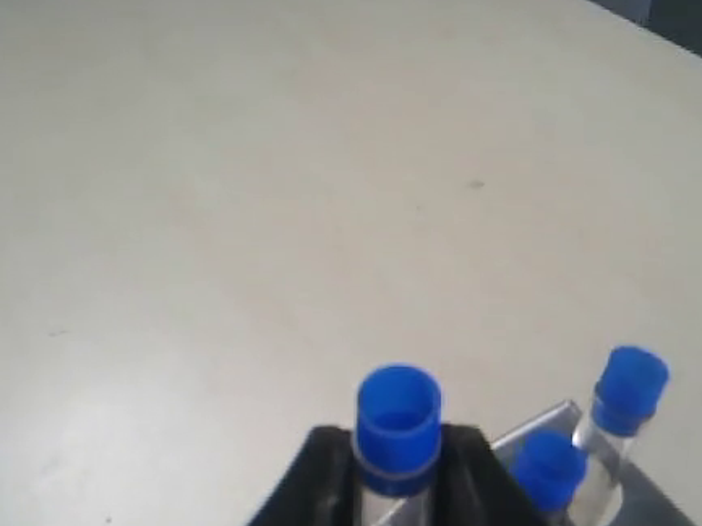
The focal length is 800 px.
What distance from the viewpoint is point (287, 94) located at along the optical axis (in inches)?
18.82

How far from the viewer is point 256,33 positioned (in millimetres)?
541

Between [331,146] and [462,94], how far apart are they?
92 millimetres

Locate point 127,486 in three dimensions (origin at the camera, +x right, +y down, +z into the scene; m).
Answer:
(-0.076, 0.077, 0.281)

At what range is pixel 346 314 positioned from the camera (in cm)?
33.7

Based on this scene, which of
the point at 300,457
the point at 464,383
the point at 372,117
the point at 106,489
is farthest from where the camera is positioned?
the point at 372,117

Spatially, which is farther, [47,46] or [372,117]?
[47,46]

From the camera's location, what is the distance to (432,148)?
42.8cm

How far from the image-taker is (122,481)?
282mm

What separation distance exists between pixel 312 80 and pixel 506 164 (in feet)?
0.469

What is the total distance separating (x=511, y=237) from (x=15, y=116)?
29.4 cm

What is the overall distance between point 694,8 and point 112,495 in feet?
2.725

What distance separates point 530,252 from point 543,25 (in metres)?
0.236

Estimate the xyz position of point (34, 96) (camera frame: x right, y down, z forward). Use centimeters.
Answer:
(-18.5, -9.8, 48.8)

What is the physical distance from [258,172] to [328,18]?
18.5 cm

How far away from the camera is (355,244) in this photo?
0.371m

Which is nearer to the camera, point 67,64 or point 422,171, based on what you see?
point 422,171

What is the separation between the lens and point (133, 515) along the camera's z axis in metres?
0.272

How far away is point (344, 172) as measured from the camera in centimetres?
41.5

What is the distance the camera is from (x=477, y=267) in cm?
35.4

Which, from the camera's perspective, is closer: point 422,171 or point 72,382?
point 72,382

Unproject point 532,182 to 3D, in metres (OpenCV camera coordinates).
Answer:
(0.092, -0.041, 0.400)

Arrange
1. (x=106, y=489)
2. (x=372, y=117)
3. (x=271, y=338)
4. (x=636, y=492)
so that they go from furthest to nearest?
(x=372, y=117)
(x=271, y=338)
(x=106, y=489)
(x=636, y=492)
